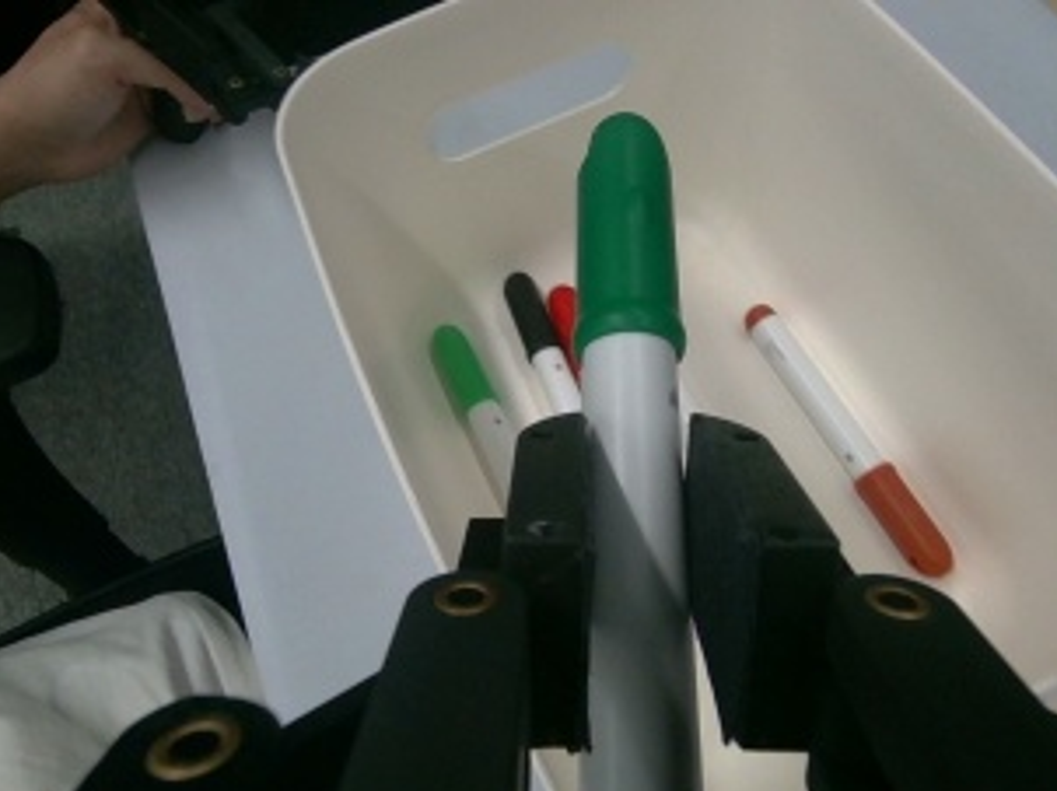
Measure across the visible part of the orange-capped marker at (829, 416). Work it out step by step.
Real size: about 13.2 cm
Edge pixels: (752, 308), (942, 572)
Size in the image = sqrt((942 - 752)^2 + (572 - 308)^2) = 325 px
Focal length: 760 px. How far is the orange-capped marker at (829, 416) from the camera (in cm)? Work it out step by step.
Depth = focal length * real size / size in the image = 760 * 13.2 / 325 = 30.9 cm
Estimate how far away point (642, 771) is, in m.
0.079
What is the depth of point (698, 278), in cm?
35.8
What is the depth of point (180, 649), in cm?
39.9
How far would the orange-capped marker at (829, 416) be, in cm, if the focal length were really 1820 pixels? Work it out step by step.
Depth = focal length * real size / size in the image = 1820 * 13.2 / 325 = 73.9 cm
